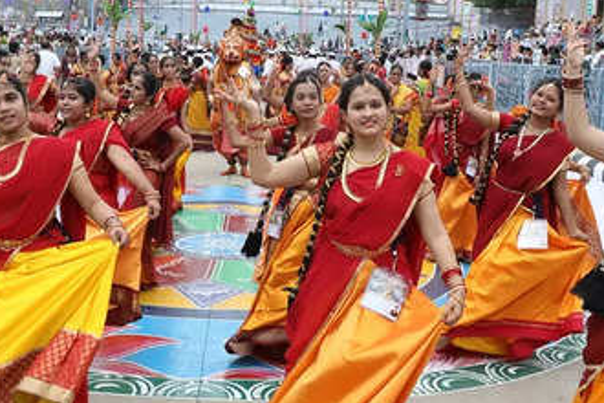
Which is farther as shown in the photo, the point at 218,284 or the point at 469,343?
the point at 218,284

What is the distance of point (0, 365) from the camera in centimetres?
308

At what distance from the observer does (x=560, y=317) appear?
547 centimetres

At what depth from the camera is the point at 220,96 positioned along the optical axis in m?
4.01

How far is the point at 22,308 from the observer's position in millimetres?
3183

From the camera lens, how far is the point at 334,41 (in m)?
44.7

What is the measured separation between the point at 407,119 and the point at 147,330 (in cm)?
514

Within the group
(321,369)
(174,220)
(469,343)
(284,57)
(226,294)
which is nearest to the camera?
(321,369)

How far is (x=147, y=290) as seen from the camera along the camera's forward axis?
20.3ft

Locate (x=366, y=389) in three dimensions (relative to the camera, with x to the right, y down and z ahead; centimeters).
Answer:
(22, 65, 326)

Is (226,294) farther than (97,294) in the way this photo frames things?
Yes

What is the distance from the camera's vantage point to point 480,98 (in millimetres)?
6879

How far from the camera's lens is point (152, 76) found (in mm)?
6422

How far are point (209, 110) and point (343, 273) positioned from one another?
937 centimetres

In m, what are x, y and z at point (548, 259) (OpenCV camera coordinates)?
(1.32, 0.31, 5.17)

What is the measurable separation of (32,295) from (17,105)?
2.66 ft

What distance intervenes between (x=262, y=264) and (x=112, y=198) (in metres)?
1.03

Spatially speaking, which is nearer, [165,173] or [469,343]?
[469,343]

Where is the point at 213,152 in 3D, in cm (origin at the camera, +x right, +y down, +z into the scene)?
(-134, -73, 1395)

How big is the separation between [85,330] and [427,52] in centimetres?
2321

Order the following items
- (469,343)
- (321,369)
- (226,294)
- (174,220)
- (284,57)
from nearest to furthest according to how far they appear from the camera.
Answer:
1. (321,369)
2. (469,343)
3. (226,294)
4. (174,220)
5. (284,57)

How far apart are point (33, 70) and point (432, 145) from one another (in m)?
3.41

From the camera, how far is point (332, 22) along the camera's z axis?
48936mm
